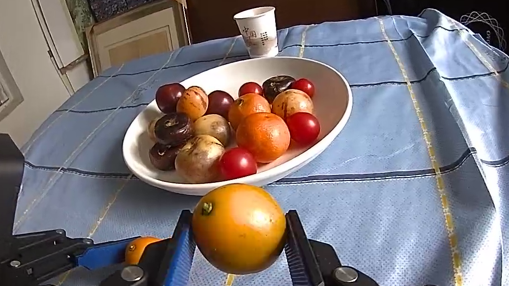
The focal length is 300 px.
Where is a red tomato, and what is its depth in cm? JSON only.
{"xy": [237, 161], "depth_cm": 23.7}
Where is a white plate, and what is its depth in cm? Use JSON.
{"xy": [333, 101], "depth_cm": 30.4}
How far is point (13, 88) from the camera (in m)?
1.146
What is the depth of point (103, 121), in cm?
47.9
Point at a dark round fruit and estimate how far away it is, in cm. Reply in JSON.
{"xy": [167, 95], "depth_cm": 33.9}
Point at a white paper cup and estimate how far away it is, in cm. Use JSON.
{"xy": [256, 23], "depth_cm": 46.6}
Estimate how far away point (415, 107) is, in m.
0.293
